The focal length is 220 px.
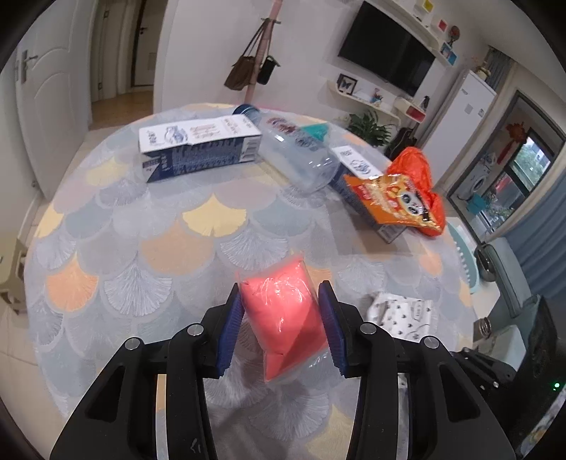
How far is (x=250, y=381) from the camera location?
118mm

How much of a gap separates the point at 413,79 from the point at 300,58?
124.5 cm

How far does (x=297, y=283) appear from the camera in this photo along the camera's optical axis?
116 millimetres

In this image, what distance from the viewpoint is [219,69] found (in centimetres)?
121.2

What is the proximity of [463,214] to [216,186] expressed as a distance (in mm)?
3547

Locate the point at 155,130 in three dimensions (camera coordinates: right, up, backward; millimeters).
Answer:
(-133, 108, -180)

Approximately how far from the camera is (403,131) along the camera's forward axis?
214.2 cm

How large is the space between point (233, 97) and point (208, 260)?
1.720m

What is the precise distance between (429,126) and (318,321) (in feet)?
10.160

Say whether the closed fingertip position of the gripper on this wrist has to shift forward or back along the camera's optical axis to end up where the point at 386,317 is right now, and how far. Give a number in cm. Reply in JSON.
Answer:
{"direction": "forward", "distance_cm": 2.0}

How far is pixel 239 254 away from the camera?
6.80 inches

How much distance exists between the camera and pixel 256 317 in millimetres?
106

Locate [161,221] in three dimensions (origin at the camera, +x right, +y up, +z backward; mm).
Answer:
(-106, 12, -169)

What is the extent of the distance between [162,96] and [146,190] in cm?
166.2

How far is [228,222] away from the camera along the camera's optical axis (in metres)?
0.188

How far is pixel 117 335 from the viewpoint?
105mm

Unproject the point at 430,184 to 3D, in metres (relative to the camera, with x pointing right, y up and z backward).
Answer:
(0.226, 0.077, -0.273)

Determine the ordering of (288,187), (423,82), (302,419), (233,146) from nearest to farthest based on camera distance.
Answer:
(302,419) < (233,146) < (288,187) < (423,82)

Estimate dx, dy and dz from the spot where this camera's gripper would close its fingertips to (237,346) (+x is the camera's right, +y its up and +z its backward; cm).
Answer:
(-3.0, -4.0, 0.1)

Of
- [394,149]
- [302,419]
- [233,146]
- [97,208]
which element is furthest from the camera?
[394,149]

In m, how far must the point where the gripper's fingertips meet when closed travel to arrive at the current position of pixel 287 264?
0.020

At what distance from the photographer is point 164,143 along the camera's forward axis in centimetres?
17.3

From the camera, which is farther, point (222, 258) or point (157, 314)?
point (222, 258)

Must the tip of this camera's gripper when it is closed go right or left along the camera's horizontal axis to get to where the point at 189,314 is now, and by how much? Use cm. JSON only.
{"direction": "left", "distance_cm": 6.4}

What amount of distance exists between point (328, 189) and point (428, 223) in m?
0.127

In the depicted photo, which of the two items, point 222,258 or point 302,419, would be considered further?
point 222,258

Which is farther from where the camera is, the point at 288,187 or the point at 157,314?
the point at 288,187
